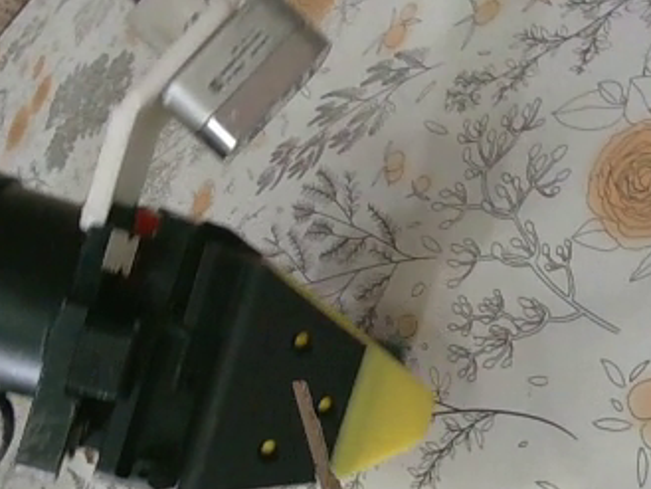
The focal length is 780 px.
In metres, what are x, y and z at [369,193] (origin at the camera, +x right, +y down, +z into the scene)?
(0.018, -0.021, 0.314)

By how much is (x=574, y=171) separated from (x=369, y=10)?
14.6 cm

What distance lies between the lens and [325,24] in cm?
37.3

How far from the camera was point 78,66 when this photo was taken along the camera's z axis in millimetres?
596

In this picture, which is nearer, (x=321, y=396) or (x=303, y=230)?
(x=321, y=396)

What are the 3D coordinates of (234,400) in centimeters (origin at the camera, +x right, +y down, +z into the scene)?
(-2.2, 3.7, 18.4)

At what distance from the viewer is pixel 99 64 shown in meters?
0.566

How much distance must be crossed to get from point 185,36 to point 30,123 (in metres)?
0.486

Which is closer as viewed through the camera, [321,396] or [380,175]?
[321,396]

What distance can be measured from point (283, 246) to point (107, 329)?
6.79 inches

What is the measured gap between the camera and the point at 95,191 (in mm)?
194

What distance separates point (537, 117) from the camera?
0.263m

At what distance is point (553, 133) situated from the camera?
0.841 feet

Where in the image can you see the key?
(327, 470)

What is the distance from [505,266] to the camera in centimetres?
25.4

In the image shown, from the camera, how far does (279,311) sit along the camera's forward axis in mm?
185

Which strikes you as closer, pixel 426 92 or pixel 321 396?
pixel 321 396

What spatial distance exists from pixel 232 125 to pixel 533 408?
0.122 m
